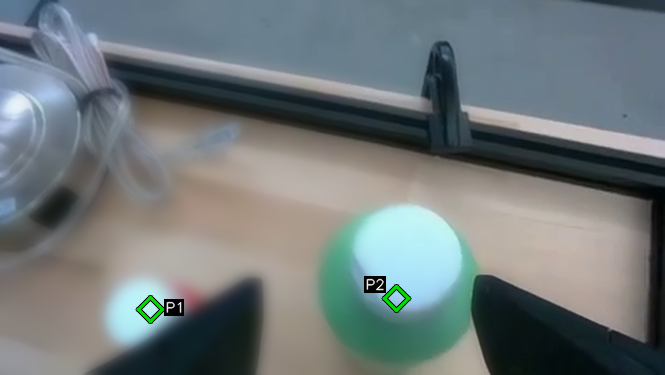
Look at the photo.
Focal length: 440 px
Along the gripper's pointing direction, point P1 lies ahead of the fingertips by 5 cm.
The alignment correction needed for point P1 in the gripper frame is 8 cm left and 4 cm down.
